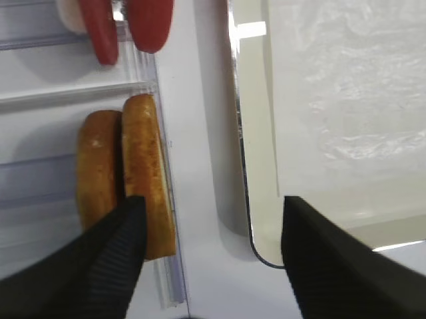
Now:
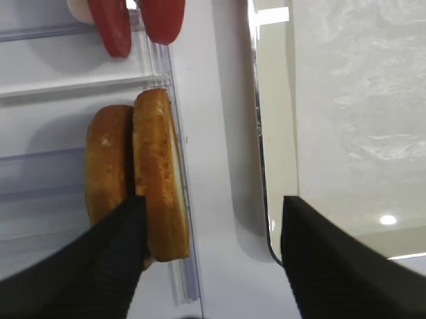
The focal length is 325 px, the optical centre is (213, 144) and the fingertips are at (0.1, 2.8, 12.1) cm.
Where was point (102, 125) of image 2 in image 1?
[92, 128]
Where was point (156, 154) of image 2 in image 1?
[144, 154]
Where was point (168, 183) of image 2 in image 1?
[157, 180]
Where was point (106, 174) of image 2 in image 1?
[97, 174]
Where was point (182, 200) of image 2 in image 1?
[168, 201]
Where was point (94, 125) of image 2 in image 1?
[84, 128]
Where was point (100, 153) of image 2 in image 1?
[90, 154]
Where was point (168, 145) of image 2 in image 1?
[156, 145]
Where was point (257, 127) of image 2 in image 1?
[238, 130]
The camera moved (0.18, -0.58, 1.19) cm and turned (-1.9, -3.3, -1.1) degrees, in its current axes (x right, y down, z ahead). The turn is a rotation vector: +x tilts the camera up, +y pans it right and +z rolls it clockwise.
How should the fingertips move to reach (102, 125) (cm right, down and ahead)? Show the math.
Same point in image 1: (92, 128)
Lens distortion: small
With the camera's turn undone = (92, 128) rotated by (1.9, 3.3, 1.1) degrees = (113, 115)
Shift in x = 113 - 102 = 11 px
Pixels from centre = 113 - 213 = -100 px
Depth = (focal length * move right - pixels from centre * move ahead) / shift = (325 * 0.18 - (-100) * 1.19) / 11 = (58.5 - (-119)) / 11 = 177.5 / 11 = 16.1 cm
Right of the camera = (x - centre x) * depth / focal length = (102 - 213) * 16.1 / 325 = -5.5 cm
Down from the camera = (y - centre y) * depth / focal length = (125 - 144) * 16.1 / 325 = -0.9 cm
From the fingertips = (right, down, depth) - fingertips = (-5.5, -0.9, 16.1) - (0.1, 2.8, 12.1) = (-5.6, -3.7, 4.0) cm
Between the fingers? no
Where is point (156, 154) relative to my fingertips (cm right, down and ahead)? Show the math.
Same point in image 1: (144, 154)
Lens distortion: small
With the camera's turn undone = (144, 154) rotated by (1.9, 3.3, 1.1) degrees = (163, 142)
Shift in y = 142 - 154 = -12 px
Pixels from centre = 142 - 144 = -2 px
Depth = (focal length * move down - pixels from centre * move ahead) / shift = (325 * (-0.58) - (-2) * 1.19) / (-12) = (-188.5 - (-2.38)) / (-12) = -186.12 / (-12) = 15.5 cm
Right of the camera = (x - centre x) * depth / focal length = (156 - 213) * 15.5 / 325 = -2.7 cm
Down from the camera = (y - centre y) * depth / focal length = (154 - 144) * 15.5 / 325 = 0.5 cm
From the fingertips = (right, down, depth) - fingertips = (-2.7, 0.5, 15.5) - (0.1, 2.8, 12.1) = (-2.8, -2.3, 3.4) cm
Between the fingers? no
